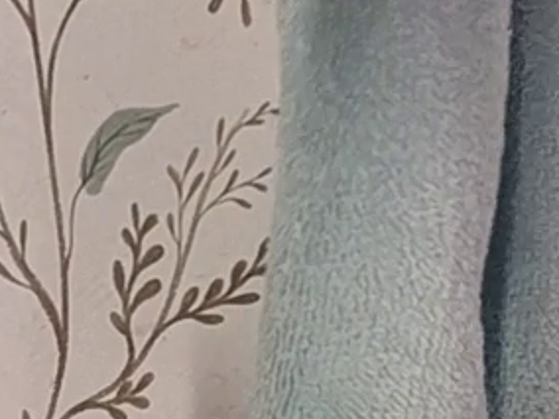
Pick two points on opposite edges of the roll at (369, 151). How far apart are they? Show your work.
Real size ≈ 3.9 cm
Opposite edges: (279, 147), (501, 159)
Apparent size = √((501 - 279)² + (159 - 147)²) = 222 px
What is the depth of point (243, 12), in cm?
16.1
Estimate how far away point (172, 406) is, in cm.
14.3
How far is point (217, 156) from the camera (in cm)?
15.4
